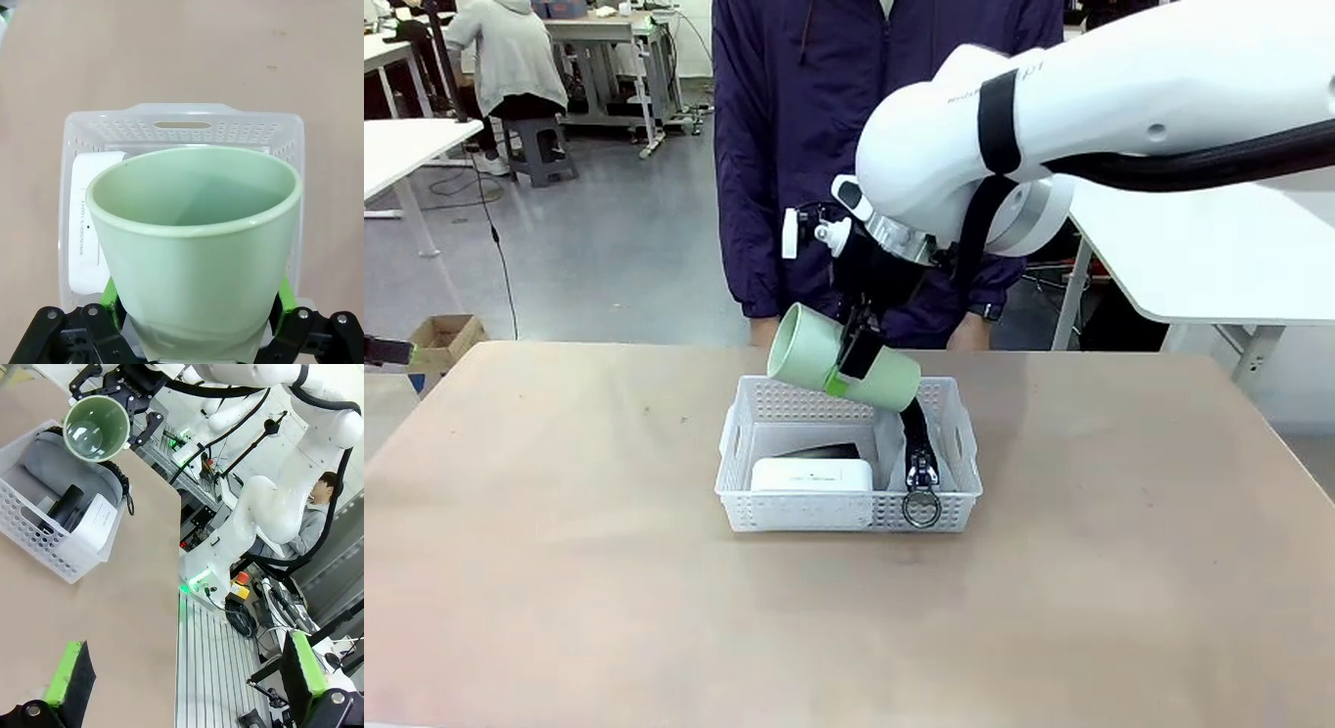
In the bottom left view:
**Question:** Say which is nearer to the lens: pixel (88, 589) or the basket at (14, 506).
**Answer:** the basket at (14, 506)

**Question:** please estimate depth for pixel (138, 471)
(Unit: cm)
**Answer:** about 100.7 cm

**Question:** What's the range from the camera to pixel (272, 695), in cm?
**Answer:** about 83.2 cm

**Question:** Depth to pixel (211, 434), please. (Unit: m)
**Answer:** about 1.958 m

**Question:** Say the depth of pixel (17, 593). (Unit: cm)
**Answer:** about 40.5 cm

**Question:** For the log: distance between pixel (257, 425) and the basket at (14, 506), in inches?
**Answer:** about 116.0 in

